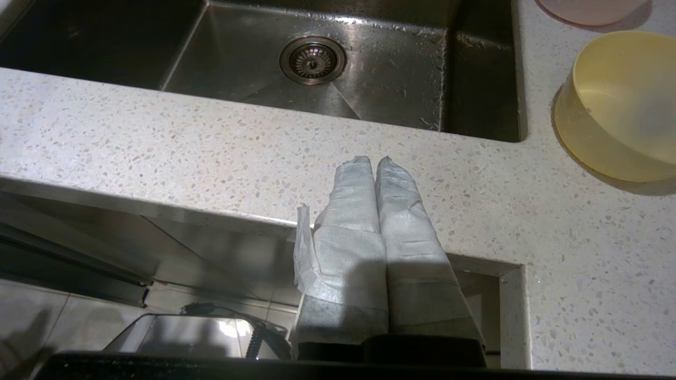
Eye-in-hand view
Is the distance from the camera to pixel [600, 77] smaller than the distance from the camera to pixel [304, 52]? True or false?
True
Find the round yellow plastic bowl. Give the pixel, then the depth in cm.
[623, 106], 26.5 cm
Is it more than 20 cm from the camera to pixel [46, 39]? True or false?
True
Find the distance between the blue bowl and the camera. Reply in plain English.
There isn't a blue bowl in this view.
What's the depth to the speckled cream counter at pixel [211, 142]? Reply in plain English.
Roughly 25.8 cm.
